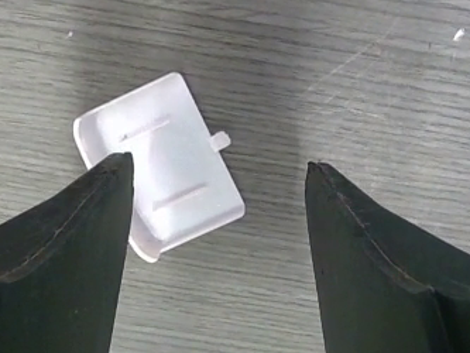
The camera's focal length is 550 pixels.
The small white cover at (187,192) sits 2 cm from the gripper's fingertips.
